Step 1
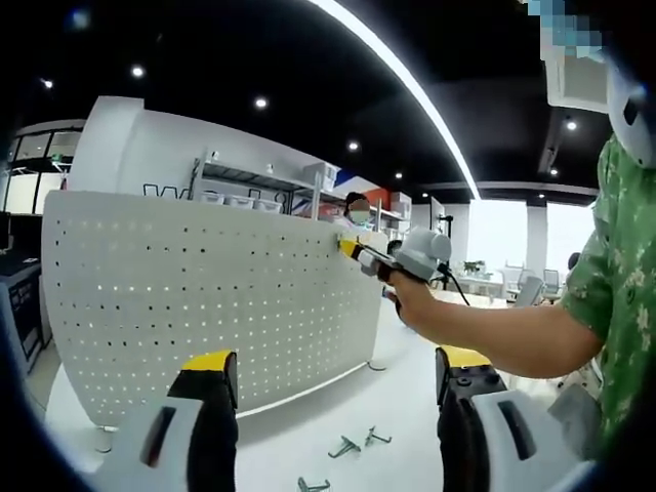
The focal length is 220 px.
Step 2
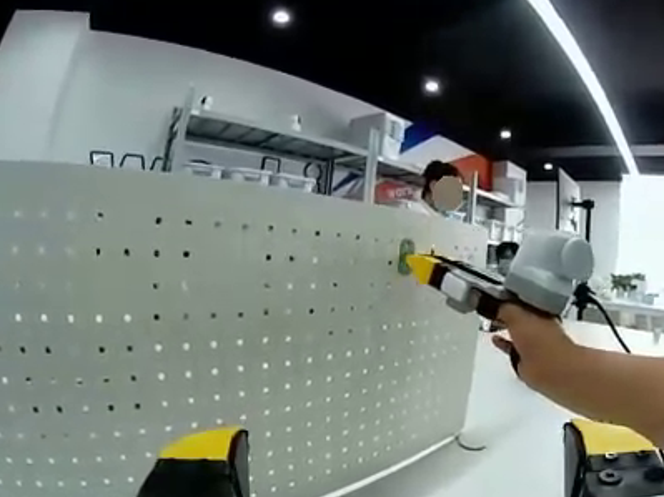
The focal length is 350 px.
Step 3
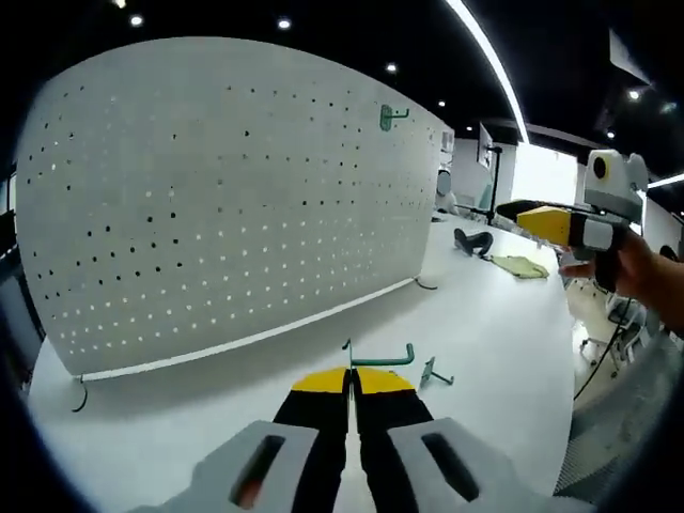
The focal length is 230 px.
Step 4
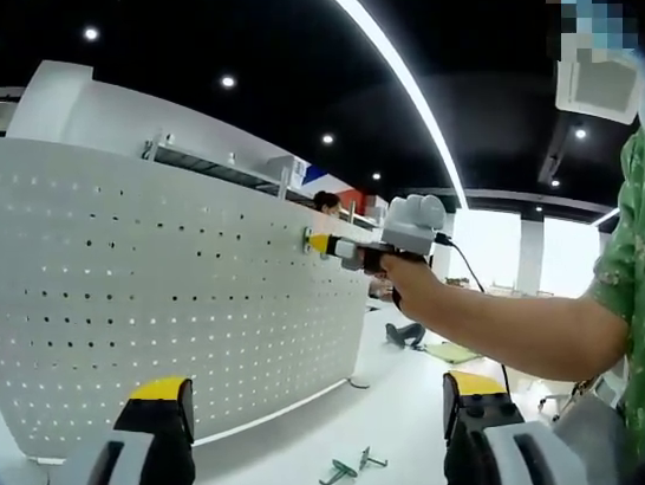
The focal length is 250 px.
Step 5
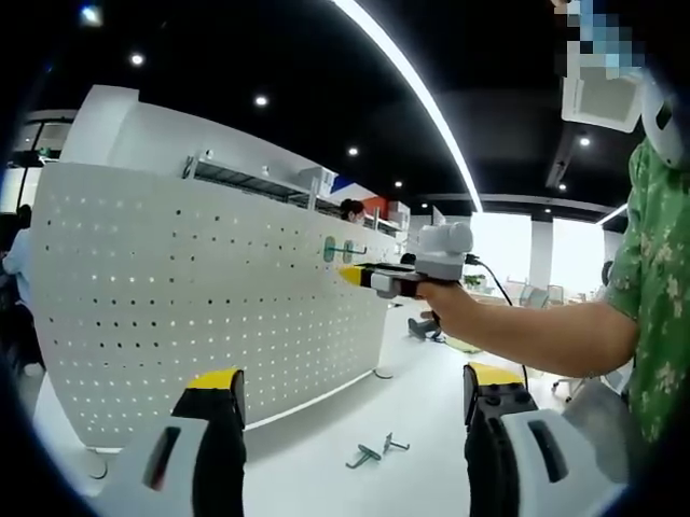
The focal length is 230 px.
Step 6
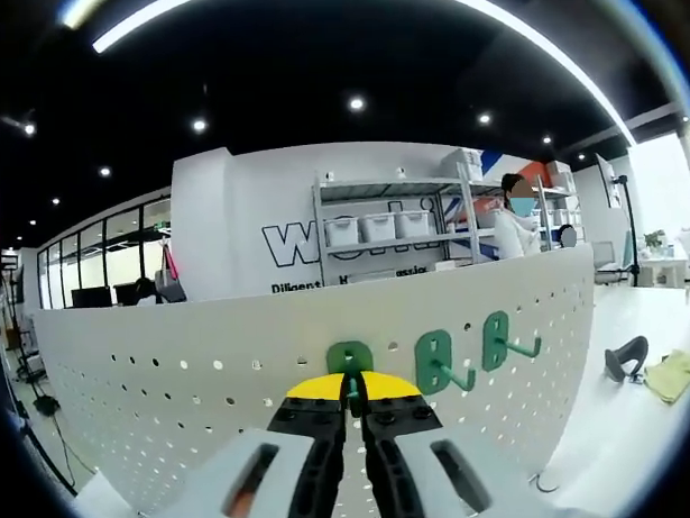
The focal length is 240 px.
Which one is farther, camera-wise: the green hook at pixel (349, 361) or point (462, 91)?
Of the pair the green hook at pixel (349, 361) and point (462, 91), the one farther out is point (462, 91).

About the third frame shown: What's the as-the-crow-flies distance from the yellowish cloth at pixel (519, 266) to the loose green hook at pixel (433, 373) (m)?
Straight-line distance, the yellowish cloth at pixel (519, 266) to the loose green hook at pixel (433, 373): 0.692 m.

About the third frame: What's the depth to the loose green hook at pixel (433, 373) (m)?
Relative to the camera, the loose green hook at pixel (433, 373) sits at a depth of 0.241 m.

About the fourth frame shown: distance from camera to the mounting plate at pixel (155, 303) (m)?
In camera coordinates, the mounting plate at pixel (155, 303) has a depth of 0.218 m.

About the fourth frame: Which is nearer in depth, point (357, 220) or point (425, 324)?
Of point (357, 220) and point (425, 324), the one in front from the camera's view is point (425, 324).

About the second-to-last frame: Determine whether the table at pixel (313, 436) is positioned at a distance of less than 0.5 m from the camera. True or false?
true

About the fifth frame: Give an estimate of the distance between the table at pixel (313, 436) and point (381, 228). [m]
Point (381, 228) lies at a distance from the table at pixel (313, 436) of about 4.613 m.

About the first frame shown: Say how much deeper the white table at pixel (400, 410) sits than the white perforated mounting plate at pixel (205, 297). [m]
How much farther the white table at pixel (400, 410) is than the white perforated mounting plate at pixel (205, 297) from the camera: 0.091 m.

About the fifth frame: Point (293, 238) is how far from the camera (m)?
Point (293, 238) is at a depth of 0.336 m.

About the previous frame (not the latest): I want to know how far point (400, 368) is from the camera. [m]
Along the camera's viewing axis, point (400, 368) is 0.610 m out.

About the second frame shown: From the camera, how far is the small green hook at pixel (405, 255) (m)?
The range from the camera to the small green hook at pixel (405, 255) is 0.420 m.

